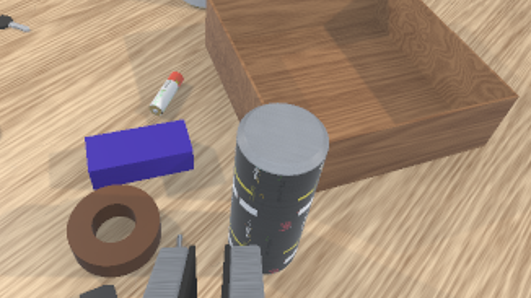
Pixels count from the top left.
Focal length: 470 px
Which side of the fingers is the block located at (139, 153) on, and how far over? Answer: Should be 74 millimetres left.
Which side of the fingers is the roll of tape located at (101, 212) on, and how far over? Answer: Should be 97 millimetres left.
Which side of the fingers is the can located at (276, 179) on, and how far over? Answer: Should be 28 millimetres right.
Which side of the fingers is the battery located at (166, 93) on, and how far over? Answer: Should be 62 millimetres left.
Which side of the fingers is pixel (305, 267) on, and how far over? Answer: Should be 57 millimetres right.
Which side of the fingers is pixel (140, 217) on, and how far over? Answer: Should be 66 millimetres left.
